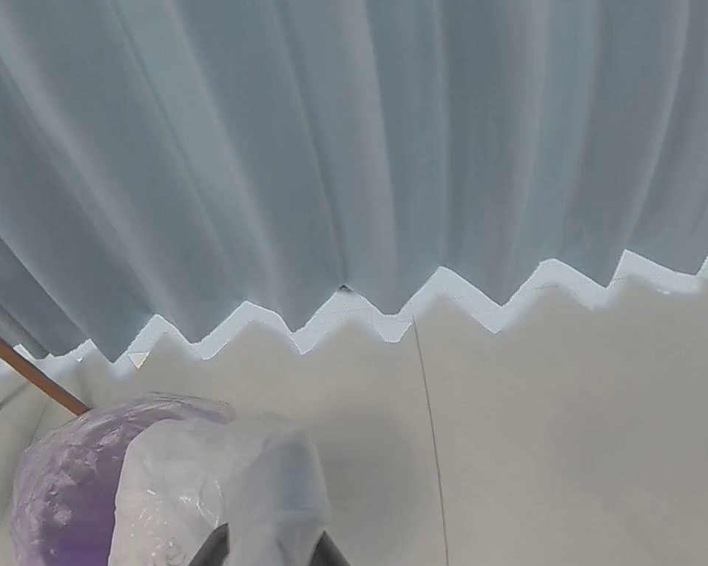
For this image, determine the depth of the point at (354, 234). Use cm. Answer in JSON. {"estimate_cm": 60.4}
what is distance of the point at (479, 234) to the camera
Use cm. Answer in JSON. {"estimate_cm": 61.4}
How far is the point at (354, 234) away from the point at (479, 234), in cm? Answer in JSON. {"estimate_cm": 19.9}
